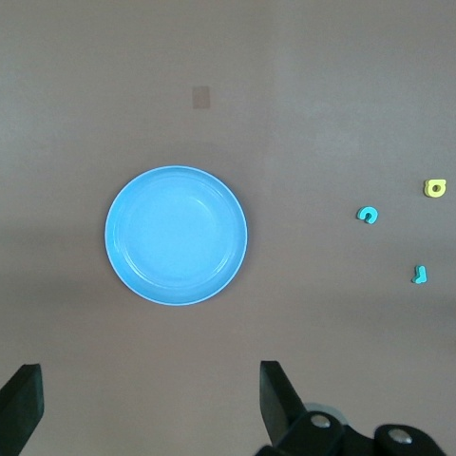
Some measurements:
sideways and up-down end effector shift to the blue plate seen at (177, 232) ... Right 0.010 m / up 0.029 m.
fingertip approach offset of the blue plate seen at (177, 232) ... 0.374 m.
